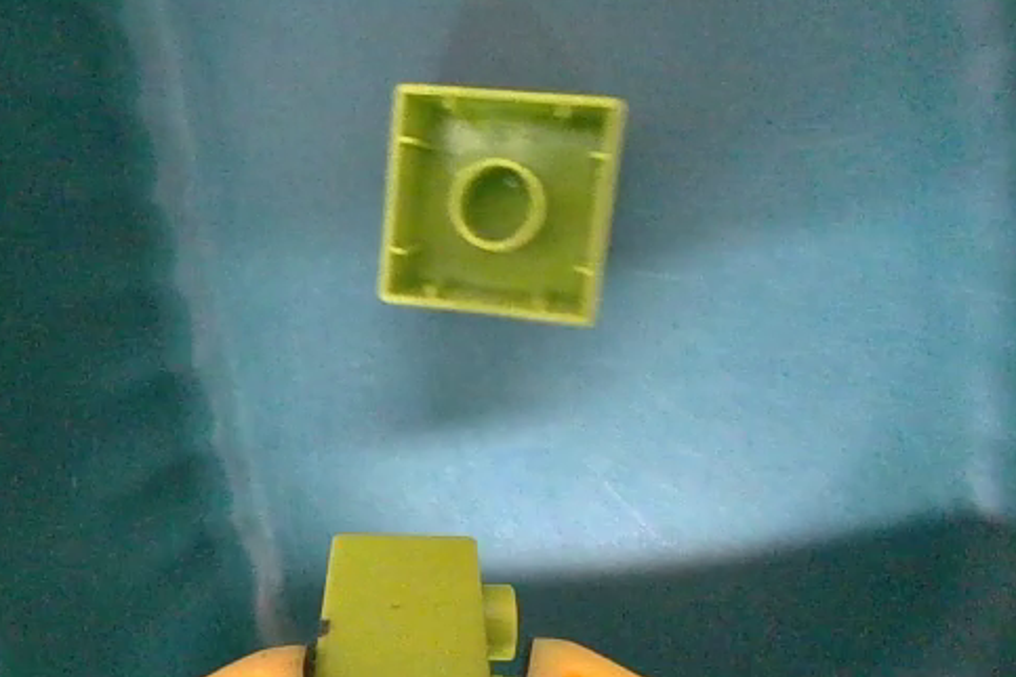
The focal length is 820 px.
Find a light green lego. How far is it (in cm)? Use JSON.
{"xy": [503, 175], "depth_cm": 12.1}
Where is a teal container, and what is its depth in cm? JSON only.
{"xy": [87, 116], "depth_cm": 13.0}
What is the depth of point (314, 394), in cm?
15.2
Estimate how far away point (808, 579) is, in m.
0.14
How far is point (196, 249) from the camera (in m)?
0.15
